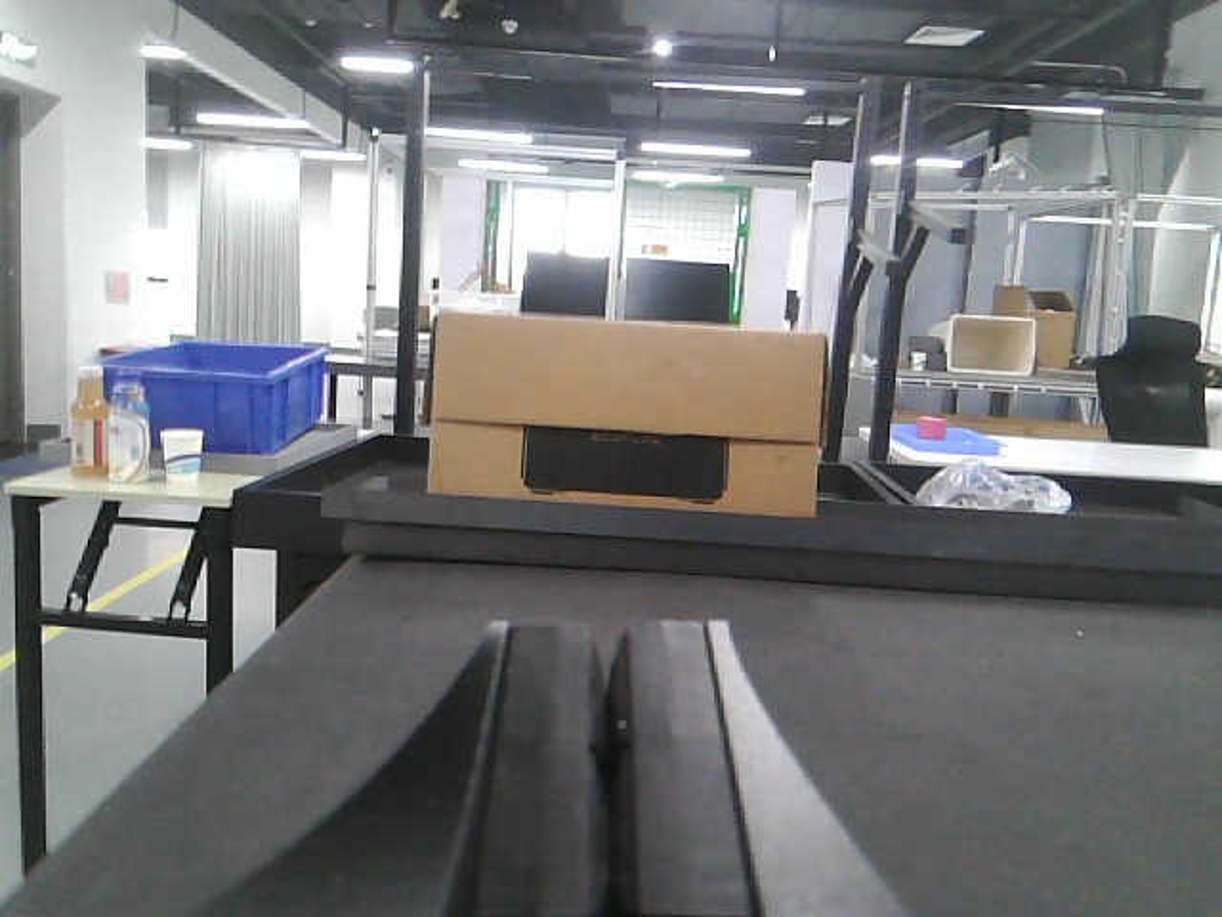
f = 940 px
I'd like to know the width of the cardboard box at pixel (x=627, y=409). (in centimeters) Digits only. 22.6
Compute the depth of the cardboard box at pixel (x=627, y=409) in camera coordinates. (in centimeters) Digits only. 110.5
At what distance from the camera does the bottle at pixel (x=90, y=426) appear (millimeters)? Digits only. 1646
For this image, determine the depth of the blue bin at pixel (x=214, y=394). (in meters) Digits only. 1.724
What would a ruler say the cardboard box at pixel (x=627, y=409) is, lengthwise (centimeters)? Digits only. 45.2
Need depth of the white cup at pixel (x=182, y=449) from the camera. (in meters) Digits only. 1.645
